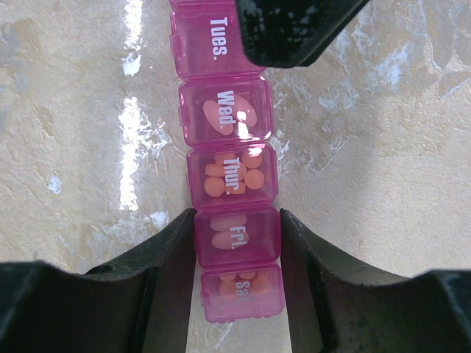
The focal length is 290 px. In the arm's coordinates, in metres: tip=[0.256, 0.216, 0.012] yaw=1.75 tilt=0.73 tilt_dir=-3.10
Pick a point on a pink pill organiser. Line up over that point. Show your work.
Pink pill organiser: at (231, 157)
Going straight down, the gripper lands at: (238, 215)
Offset right in the picture ≈ -0.004 m
Offset up in the picture ≈ 0.031 m
Picture right, in the arm's axes = (cos(yaw), sin(yaw)) = (cos(1.75), sin(1.75)) = (-0.178, 0.984)
Picture up, in the arm's axes = (-sin(yaw), cos(yaw)) = (-0.984, -0.178)
Move = offset right · picture right + offset up · picture up = -0.004 · (-0.178, 0.984) + 0.031 · (-0.984, -0.178) = (-0.030, -0.009) m
New position = tip + move = (0.256, 0.216) + (-0.030, -0.009) = (0.226, 0.207) m
Distance to move = √((-0.030)² + (-0.009)²) = 0.031 m
Lined up to begin with (within 0.02 m)? 0.031 ≥ 0.02, so no
